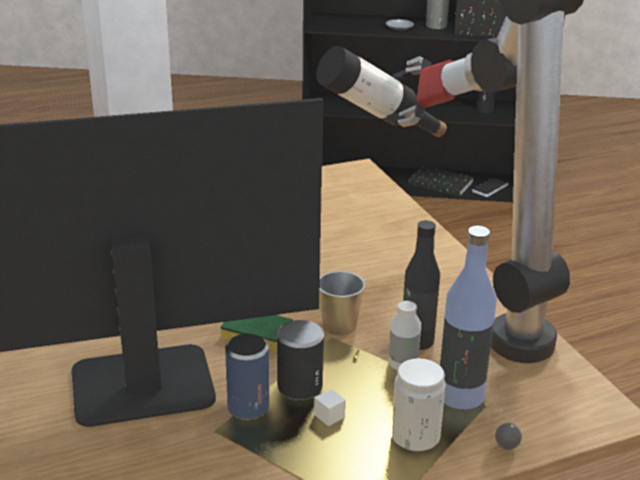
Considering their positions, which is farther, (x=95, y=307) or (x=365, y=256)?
(x=365, y=256)

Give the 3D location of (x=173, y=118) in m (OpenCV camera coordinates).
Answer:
(-0.206, -0.170, 1.331)

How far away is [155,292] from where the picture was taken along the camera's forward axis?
1.459m

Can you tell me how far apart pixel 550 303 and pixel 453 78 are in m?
1.420

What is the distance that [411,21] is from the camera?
336.9 cm

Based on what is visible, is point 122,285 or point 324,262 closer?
point 122,285

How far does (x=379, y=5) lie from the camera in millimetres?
3411

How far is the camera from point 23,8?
454.2cm

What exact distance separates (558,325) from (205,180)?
5.512 ft

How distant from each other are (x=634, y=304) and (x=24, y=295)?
2046 mm

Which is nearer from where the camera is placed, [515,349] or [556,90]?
[556,90]

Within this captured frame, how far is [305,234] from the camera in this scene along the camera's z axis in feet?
4.854

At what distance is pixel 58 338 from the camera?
1453mm

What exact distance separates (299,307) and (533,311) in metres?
0.392

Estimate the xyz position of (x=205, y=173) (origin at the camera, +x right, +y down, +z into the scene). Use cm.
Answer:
(-16.7, -9.7, 138.5)

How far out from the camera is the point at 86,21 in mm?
2964

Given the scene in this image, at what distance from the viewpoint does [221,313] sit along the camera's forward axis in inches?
59.43

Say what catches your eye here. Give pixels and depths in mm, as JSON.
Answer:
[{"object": "can", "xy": [247, 376], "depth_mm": 1423}]
